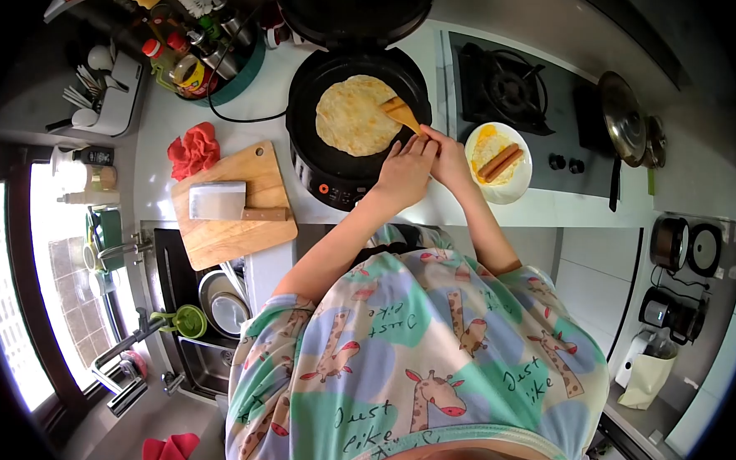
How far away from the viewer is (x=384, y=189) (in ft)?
1.239

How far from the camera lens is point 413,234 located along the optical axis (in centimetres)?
47.3

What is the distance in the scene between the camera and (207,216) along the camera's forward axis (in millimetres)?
575

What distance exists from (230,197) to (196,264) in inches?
9.18

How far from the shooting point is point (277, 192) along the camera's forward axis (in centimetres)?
57.3

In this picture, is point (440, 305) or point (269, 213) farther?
point (269, 213)

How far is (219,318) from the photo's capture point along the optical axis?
2.405 feet

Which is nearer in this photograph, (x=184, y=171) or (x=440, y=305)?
(x=440, y=305)

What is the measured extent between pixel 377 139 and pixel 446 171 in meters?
0.186

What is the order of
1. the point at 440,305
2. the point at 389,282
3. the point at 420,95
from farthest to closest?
the point at 420,95, the point at 389,282, the point at 440,305

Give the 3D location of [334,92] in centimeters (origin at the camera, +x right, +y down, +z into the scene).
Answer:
(-7.6, -30.7, 50.9)

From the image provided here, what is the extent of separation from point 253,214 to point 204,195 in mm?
161

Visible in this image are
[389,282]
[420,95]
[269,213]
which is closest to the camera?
[389,282]

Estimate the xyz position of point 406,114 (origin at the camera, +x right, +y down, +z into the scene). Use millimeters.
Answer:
(80, -242, 494)

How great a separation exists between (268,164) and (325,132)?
16.0cm

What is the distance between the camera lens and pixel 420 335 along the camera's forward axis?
0.232 meters

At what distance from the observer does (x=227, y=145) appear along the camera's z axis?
0.576m

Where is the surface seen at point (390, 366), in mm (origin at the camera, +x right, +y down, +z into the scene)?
(20, 123, 206)

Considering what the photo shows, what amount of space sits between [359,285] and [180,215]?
0.579 meters

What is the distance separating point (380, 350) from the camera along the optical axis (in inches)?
8.82

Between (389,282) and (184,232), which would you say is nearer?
(389,282)

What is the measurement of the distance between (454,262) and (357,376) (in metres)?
0.208

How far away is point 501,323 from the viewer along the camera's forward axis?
0.227 metres
